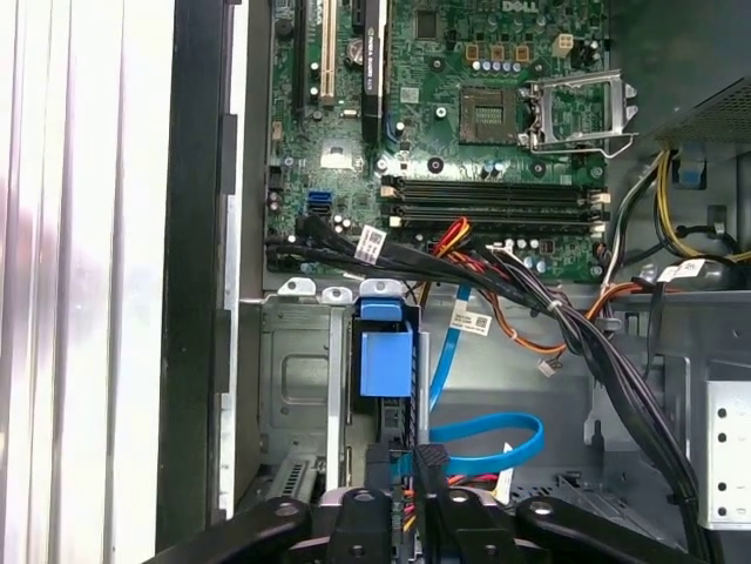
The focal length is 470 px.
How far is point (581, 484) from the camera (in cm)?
33.7
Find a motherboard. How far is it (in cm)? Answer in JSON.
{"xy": [469, 118], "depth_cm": 33.7}
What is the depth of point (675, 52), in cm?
27.6
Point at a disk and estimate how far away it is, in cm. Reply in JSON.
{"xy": [386, 358], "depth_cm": 19.0}
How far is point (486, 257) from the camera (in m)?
0.29
